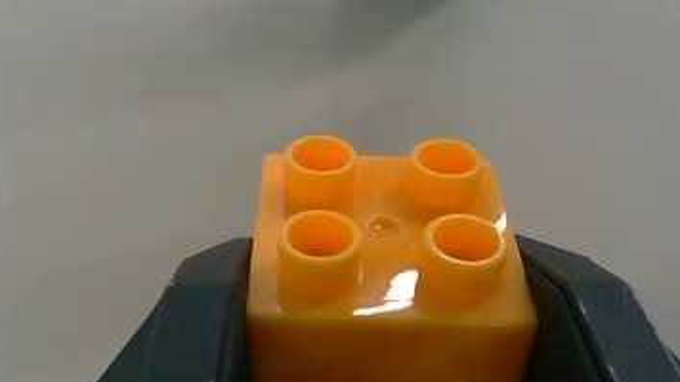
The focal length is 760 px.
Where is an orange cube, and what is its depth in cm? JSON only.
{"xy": [384, 329], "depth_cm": 7.9}
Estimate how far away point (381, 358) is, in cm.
8.2
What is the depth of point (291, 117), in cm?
16.1
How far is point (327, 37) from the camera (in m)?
0.178
